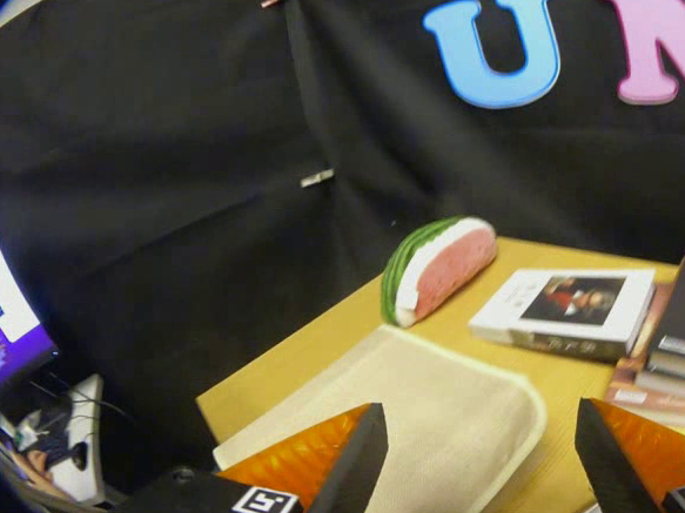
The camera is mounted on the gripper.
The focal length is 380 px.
Is the surface at column 202, row 21 more distant from the camera than 200 centimeters? -> No
Check whether the distance from the camera to the surface at column 680, row 166 exceeds 100 centimeters. -> No
Camera distance of the surface at column 563, row 5 in centimetres? Number only. -> 47.9
For my depth test, please say which of the surface at column 287, row 177 and the surface at column 528, row 285 is the farther object. -> surface at column 287, row 177
Give the depth of the surface at column 243, row 17 relative to the camera. Give it in centimetres. Number only. -> 99.3
Less than 60 centimeters between the lens and the surface at column 210, row 342? -> No
